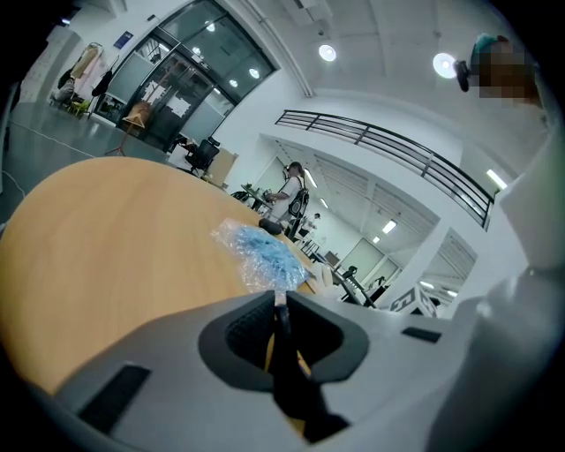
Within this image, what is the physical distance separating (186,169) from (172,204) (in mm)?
3364

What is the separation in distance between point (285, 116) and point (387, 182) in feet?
12.709

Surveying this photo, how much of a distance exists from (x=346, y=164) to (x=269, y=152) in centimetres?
319.0

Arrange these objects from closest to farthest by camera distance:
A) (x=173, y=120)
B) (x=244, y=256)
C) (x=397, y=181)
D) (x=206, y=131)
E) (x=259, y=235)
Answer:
(x=244, y=256) < (x=259, y=235) < (x=397, y=181) < (x=173, y=120) < (x=206, y=131)

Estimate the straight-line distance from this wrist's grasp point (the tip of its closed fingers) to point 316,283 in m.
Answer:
0.380

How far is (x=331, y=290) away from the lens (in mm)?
422

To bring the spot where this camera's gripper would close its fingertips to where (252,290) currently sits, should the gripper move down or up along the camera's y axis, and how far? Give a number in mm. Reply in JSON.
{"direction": "down", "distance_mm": 77}

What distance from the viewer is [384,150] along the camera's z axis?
2073mm

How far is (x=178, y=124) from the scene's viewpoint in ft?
8.461

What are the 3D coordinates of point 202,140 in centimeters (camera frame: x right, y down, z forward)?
(-187.5, -204.4, 263.1)

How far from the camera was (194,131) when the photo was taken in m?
2.965

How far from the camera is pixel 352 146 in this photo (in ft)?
7.448

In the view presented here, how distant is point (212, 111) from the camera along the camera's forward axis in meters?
2.903

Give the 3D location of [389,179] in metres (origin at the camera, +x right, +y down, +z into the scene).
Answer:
(1.861, -0.776, 1.822)

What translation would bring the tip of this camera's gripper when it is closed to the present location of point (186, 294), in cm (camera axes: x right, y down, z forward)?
(-13.6, 4.2, 3.8)

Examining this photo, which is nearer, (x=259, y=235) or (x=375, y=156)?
(x=259, y=235)

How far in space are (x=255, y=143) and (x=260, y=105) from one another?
49.75 inches

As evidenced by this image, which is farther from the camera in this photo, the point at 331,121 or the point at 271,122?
the point at 271,122

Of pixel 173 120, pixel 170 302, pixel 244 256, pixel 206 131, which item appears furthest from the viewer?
pixel 206 131

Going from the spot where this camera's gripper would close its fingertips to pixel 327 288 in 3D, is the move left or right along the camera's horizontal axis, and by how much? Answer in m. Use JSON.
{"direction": "right", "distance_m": 0.158}

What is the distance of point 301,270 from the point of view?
0.405m

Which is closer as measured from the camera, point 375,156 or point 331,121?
point 375,156

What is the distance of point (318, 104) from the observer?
3290mm

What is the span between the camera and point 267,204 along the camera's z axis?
208.6 centimetres

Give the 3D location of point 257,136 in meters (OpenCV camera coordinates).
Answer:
(-0.771, -3.000, 3.969)

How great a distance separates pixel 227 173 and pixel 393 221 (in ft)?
15.992

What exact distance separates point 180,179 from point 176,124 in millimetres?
4082
